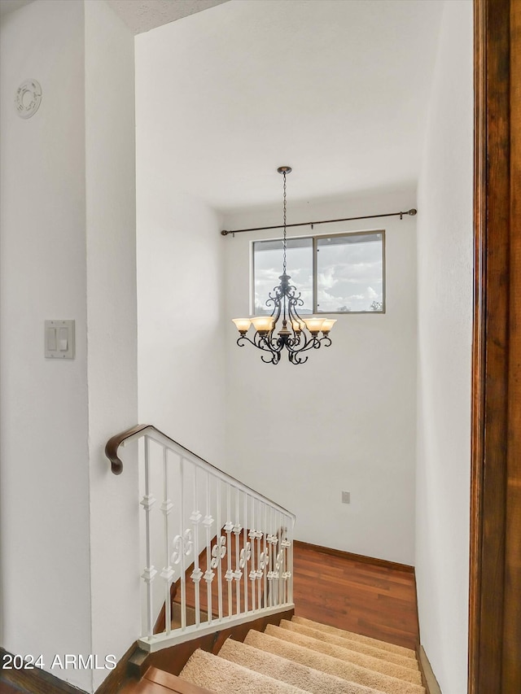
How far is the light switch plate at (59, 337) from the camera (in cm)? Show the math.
Edges: (59, 320), (59, 359)
True span ≈ 12.7 cm
Span in the image = 359 - 320 = 39 px
Focal length ≈ 380 px
Distance = focal length · true span / span in the image = 380 · 12.7 / 39 = 123.7 cm
